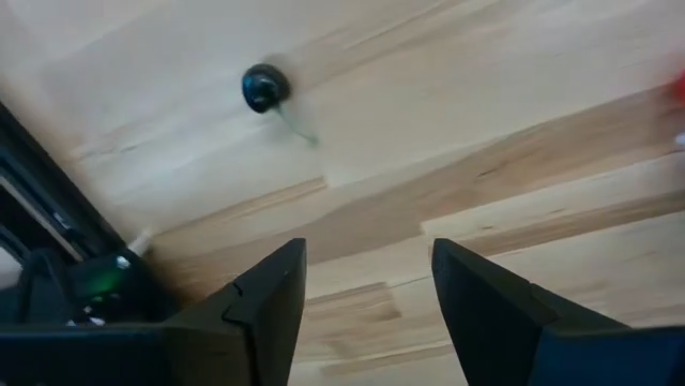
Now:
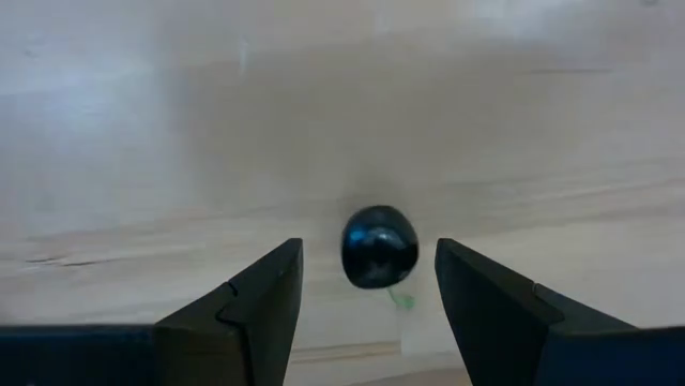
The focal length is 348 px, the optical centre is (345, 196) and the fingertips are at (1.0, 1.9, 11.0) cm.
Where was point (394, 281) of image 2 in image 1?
[273, 103]
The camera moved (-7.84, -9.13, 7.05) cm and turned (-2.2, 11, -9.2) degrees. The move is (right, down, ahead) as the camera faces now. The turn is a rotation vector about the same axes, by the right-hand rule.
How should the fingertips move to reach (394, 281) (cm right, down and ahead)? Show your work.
Same point in image 1: (273, 103)
Lens distortion: small
With the camera's turn undone = (273, 103) rotated by (2.2, -11, 9.2) degrees = (217, 66)
Shift in y = 66 - 281 = -215 px
Pixels from centre = 66 - 196 = -130 px
Depth = (focal length × move down - pixels from centre × move ahead) / shift = (348 × (-9.13) - (-130) × 7.05) / (-215) = (-3177.24 - (-916.5)) / (-215) = -2260.74 / (-215) = 10.5 cm
Right of the camera = (x - centre x) × depth / focal length = (394 - 345) × 10.5 / 348 = 1.5 cm
Down from the camera = (y - centre y) × depth / focal length = (281 - 196) × 10.5 / 348 = 2.6 cm
Offset = (right, down, depth) - fingertips = (1.5, 2.6, 10.5) - (1.0, 1.9, 11.0) = (0.5, 0.7, -0.5) cm
Between the fingers? yes
